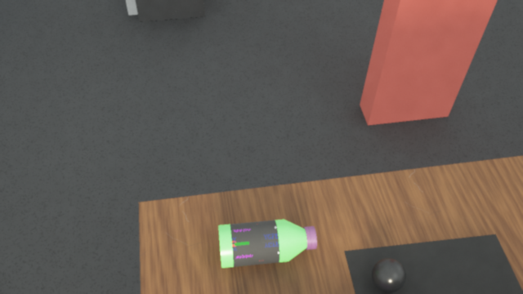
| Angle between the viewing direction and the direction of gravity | 40 deg |
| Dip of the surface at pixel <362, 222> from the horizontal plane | 0 deg |
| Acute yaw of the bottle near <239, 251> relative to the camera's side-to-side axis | 7 deg |
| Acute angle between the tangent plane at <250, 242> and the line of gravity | 62 deg |
